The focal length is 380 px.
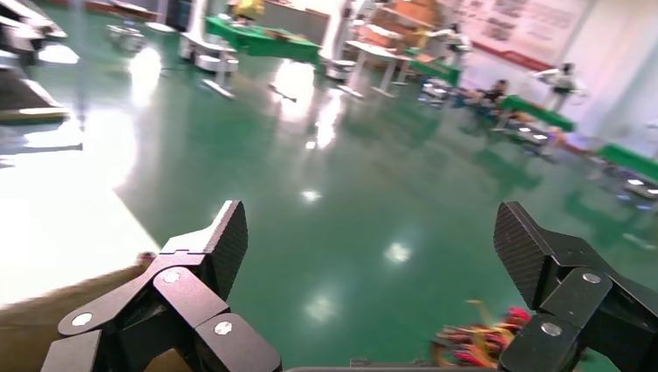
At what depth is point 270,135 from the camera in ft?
10.040

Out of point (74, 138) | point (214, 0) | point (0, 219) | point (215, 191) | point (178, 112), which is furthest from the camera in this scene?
point (214, 0)

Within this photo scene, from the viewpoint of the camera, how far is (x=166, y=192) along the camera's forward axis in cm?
206.1

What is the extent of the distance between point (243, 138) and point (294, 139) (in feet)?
1.427

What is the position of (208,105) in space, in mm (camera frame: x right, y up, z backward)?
(-1009, 673, -3235)

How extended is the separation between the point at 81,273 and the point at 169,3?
4898 millimetres

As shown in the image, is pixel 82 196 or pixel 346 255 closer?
pixel 82 196

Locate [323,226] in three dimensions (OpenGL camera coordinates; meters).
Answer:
(-0.030, -0.229, -2.173)

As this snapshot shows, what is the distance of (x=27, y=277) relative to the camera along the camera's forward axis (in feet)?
2.346

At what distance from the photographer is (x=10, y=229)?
80.0 centimetres

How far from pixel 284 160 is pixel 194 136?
647mm

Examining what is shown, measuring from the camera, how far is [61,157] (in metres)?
1.573

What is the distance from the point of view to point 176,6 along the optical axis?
476.7 centimetres

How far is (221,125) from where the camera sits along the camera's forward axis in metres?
2.988

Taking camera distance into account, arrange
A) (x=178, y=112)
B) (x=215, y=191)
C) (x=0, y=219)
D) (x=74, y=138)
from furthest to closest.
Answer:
1. (x=178, y=112)
2. (x=215, y=191)
3. (x=74, y=138)
4. (x=0, y=219)

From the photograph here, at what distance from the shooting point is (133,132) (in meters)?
2.502

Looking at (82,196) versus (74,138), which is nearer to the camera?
(82,196)

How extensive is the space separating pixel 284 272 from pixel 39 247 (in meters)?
1.106

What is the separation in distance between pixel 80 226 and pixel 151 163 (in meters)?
1.490

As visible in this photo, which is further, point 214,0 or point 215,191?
point 214,0

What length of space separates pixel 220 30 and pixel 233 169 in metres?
1.804

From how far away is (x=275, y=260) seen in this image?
1.839 meters

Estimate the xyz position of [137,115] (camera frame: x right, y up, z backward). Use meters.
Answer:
(-1.346, 0.498, -2.731)
